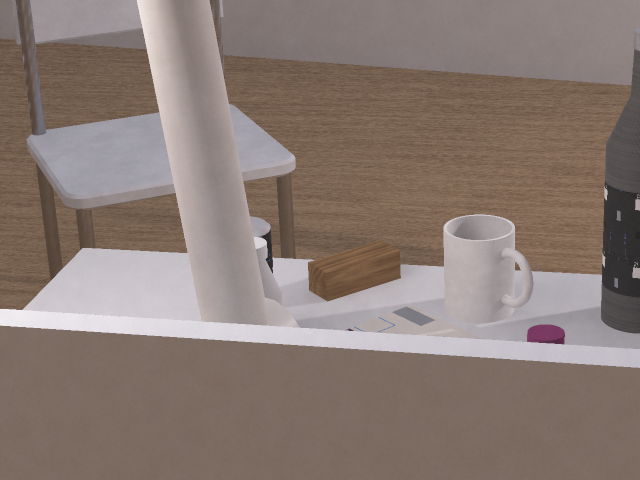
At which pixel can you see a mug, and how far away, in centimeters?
(482, 269), 148.6 centimeters

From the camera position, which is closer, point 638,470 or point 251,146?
point 638,470

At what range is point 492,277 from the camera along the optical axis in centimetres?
149.1

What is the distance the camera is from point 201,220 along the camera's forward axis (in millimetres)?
1150

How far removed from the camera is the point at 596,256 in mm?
3392

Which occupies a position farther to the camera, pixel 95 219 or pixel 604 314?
pixel 95 219

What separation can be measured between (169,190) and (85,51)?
2.794 m

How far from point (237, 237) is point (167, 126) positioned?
10.3 centimetres

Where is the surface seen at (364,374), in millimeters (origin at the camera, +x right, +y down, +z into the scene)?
(23, 68, 744)

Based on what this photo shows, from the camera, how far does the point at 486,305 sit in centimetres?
150.2

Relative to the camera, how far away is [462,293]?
1503 millimetres

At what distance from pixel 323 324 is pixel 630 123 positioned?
373 millimetres

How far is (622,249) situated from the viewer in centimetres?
144.6

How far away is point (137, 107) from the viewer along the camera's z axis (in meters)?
4.644

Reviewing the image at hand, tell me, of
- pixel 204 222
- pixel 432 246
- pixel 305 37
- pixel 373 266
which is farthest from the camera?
pixel 305 37

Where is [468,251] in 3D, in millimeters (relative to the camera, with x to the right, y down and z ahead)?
(150, 12, 1482)

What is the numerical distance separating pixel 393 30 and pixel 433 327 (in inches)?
136.64

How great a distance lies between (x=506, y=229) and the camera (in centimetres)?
152.6
